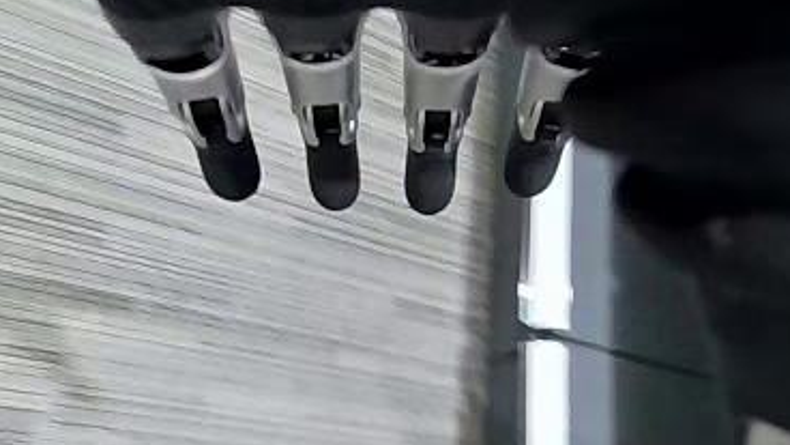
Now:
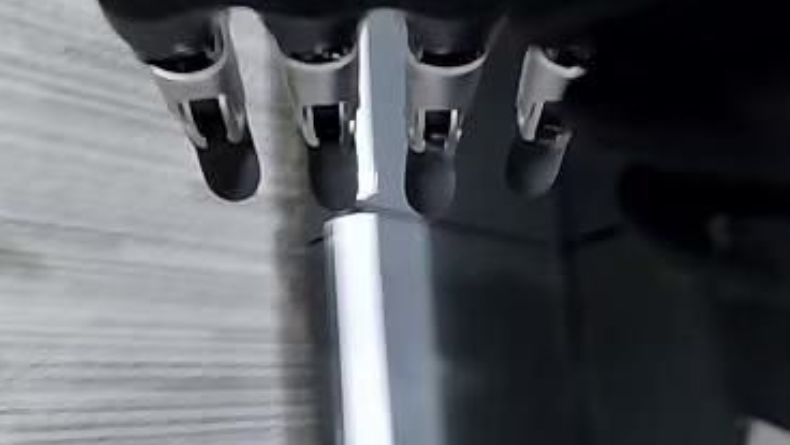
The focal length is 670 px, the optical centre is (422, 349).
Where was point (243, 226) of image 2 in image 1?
[436, 343]
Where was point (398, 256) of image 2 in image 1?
[583, 384]
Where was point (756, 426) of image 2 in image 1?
on the gripper
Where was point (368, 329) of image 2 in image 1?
out of view
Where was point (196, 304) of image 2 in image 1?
[391, 409]
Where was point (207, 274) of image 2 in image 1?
[402, 383]
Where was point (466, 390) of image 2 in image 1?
out of view
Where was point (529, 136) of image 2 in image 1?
on the gripper
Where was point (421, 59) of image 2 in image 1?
on the gripper
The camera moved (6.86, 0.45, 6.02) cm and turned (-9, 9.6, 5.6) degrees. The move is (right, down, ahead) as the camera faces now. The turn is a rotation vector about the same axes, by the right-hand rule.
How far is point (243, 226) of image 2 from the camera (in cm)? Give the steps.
In image 1: (436, 343)
Lens distortion: small
Corrected for the turn = (436, 343) rotated by (9, -9.6, -5.6) degrees = (316, 240)
Disparity in x = 316 - 243 = 73 px
Pixels from centre = 316 - 422 = -106 px
Depth = (focal length * move right - pixels from centre * move ahead) / disparity = (670 * 6.86 - (-106) * 6.02) / 73 = (4596.2 - (-638.12)) / 73 = 5234.32 / 73 = 71.7 cm
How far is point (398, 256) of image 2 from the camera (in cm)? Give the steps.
In image 1: (583, 384)
Lens distortion: small
Corrected for the turn = (583, 384) rotated by (9, -9.6, -5.6) degrees = (466, 269)
Disparity in x = 466 - 398 = 68 px
Pixels from centre = 466 - 422 = 44 px
Depth = (focal length * move right - pixels from centre * move ahead) / disparity = (670 * 6.86 - 44 * 6.02) / 68 = (4596.2 - 264.88) / 68 = 4331.32 / 68 = 63.7 cm
